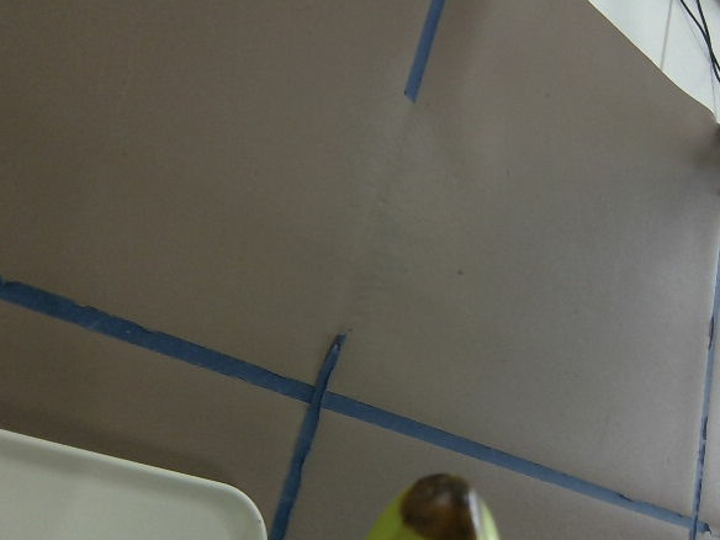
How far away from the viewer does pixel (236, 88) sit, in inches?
Pixel (236, 88) sits about 12.0 in away.

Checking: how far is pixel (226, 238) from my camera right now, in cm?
About 29.3 cm.

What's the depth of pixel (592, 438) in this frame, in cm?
About 43.5 cm.

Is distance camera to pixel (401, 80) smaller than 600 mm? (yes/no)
yes

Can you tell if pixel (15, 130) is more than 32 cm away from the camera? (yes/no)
no

